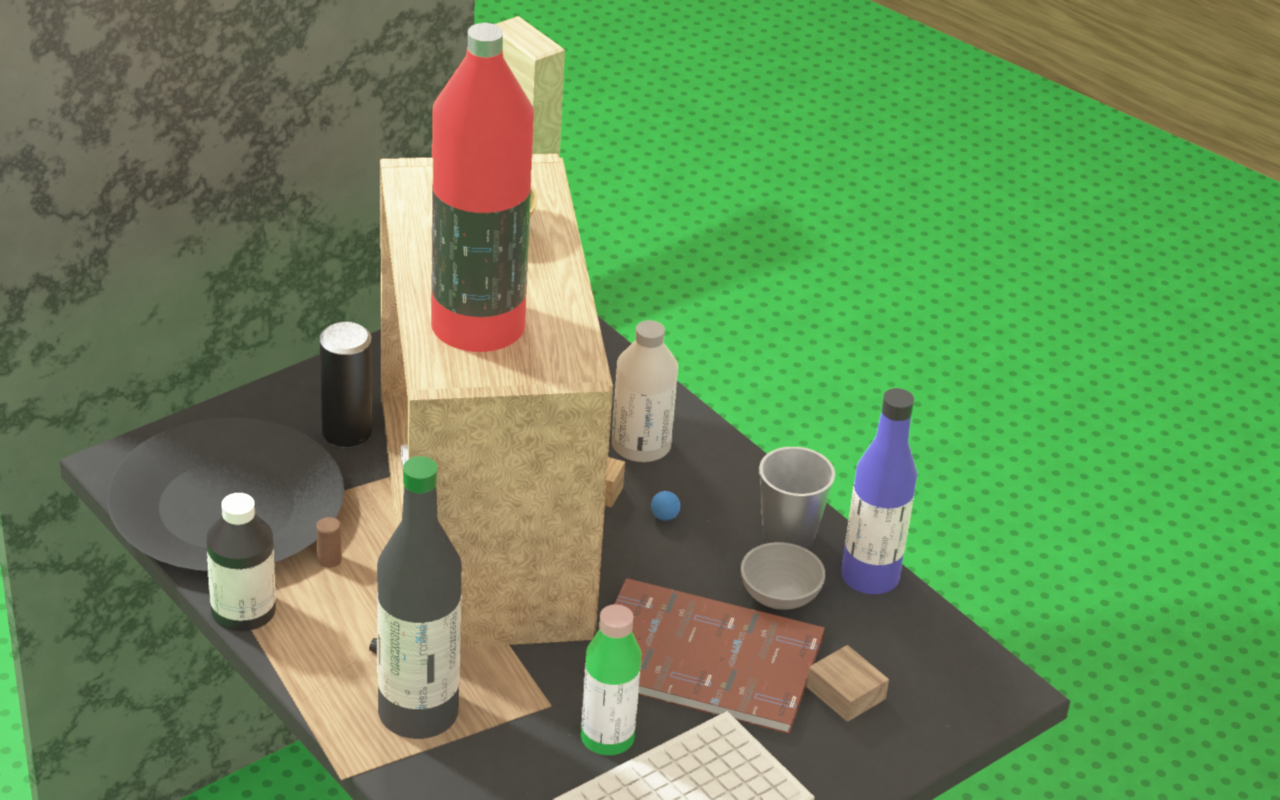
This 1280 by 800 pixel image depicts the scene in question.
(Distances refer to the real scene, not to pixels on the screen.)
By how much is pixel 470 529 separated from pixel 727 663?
11.41 inches

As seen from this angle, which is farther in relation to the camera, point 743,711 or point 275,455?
point 275,455

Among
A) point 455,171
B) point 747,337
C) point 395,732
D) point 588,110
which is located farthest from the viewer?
point 588,110

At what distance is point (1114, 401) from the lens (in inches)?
160.05

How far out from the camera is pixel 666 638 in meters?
2.44

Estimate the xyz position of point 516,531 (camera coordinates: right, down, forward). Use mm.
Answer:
(-116, 123, 2346)

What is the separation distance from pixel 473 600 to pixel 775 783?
0.34 metres

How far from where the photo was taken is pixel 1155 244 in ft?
14.52

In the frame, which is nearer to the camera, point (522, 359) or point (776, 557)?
point (522, 359)

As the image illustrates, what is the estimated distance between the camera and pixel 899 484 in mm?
2442

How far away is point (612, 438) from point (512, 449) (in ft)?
1.34

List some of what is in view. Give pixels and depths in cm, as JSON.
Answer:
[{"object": "can", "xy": [346, 384], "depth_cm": 259.6}, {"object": "bottle", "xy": [241, 566], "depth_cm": 237.7}]

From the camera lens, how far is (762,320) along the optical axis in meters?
4.18

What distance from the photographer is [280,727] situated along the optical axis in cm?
333.7

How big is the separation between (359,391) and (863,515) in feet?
1.79

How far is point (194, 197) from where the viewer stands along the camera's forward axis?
274.3cm

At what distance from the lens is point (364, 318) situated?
3.02 meters

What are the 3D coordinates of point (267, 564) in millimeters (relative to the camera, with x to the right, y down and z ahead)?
(-357, 158, 2396)
